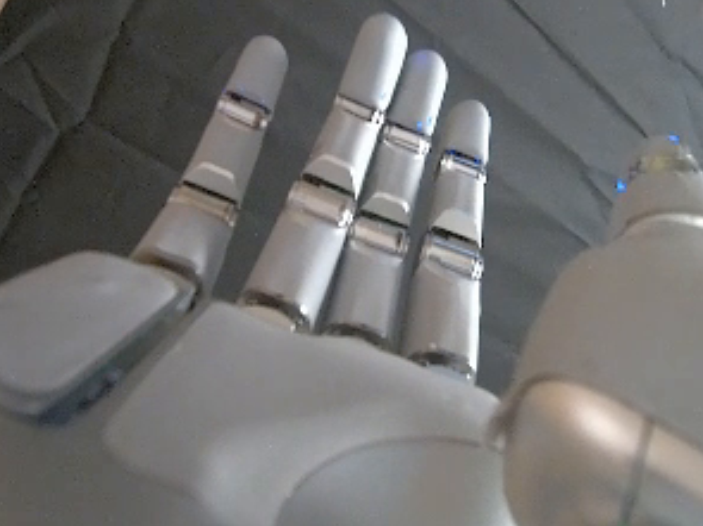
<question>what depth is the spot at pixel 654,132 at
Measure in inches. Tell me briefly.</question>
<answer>The spot at pixel 654,132 lies at roughly 27.3 inches from the camera.</answer>
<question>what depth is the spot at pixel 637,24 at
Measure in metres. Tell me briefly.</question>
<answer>The depth of the spot at pixel 637,24 is 0.621 metres.</answer>
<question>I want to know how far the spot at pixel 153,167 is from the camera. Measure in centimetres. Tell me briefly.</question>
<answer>The spot at pixel 153,167 lies at roughly 62.4 centimetres from the camera.</answer>
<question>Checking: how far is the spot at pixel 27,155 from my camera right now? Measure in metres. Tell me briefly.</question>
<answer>The distance from the camera to the spot at pixel 27,155 is 0.598 metres.</answer>
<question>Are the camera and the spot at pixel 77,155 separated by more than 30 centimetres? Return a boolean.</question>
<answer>true</answer>
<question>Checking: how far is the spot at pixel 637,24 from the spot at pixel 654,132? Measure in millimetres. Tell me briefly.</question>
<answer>From the spot at pixel 637,24 to the spot at pixel 654,132 it is 145 millimetres.</answer>
